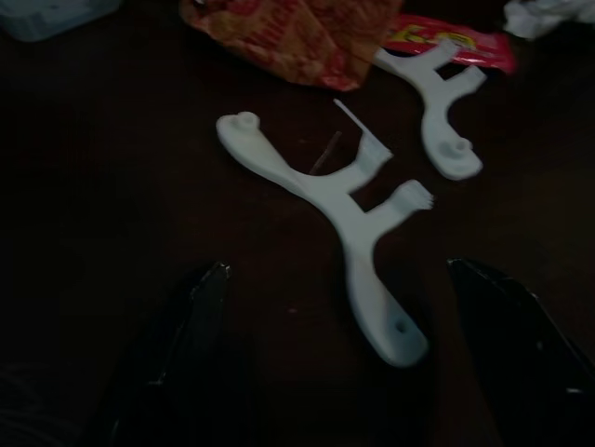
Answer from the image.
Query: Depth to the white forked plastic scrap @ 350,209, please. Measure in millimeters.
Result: 143 millimeters
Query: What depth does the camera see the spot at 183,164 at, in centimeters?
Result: 14.3 centimeters
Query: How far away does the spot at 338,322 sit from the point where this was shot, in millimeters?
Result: 121 millimeters
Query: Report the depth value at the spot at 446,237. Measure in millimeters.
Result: 145 millimeters
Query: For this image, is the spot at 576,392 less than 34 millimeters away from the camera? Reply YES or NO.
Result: NO
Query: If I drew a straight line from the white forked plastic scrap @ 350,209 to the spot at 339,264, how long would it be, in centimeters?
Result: 2.3 centimeters
